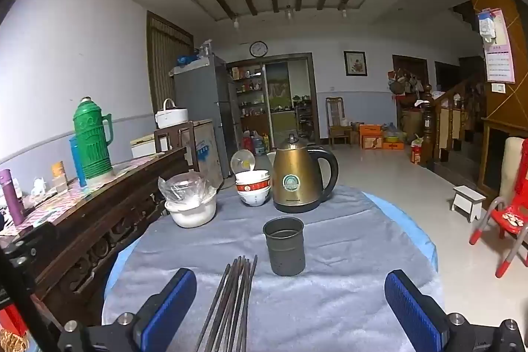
Q: Suppose a depth sensor read the dark cup as exactly as far away as the kettle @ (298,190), and the reading for the kettle was accurate. Was the reading for the dark cup too low or too high?
A: Too high.
Q: In a depth image where larger numbers mean farther from the camera, which would have the smaller value, the kettle or the dark cup?
A: The dark cup.
Q: Compared with the kettle, is the dark cup the object that calls for a wider grip from the robot hand?
A: No.
